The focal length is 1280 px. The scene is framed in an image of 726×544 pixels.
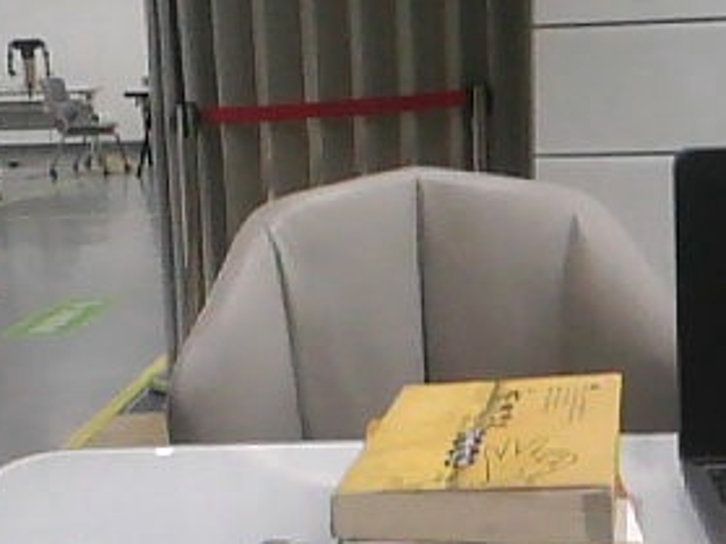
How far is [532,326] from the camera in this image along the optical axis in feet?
3.849

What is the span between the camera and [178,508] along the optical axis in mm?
815

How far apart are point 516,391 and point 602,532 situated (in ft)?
0.556

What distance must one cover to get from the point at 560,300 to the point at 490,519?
0.560 m

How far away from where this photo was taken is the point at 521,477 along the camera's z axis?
2.081 feet

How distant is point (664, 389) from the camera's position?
41.86 inches

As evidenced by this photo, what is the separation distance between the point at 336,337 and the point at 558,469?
0.510m

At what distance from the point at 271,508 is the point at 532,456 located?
0.695 ft

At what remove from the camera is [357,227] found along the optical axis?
1.168m

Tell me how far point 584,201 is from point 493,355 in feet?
0.558

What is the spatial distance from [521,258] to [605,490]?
1.906 feet

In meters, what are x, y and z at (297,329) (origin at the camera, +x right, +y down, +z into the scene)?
(-0.056, 0.050, 1.114)

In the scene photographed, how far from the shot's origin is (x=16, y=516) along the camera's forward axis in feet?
2.676

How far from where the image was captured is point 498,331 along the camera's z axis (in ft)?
3.875

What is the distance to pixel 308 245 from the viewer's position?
1.136 metres

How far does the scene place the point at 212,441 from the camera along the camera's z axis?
3.312 ft

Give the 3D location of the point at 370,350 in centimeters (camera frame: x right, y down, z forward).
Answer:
(0.7, 7.1, 115.6)

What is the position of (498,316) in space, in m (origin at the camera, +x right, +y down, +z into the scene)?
(0.125, 0.041, 1.181)
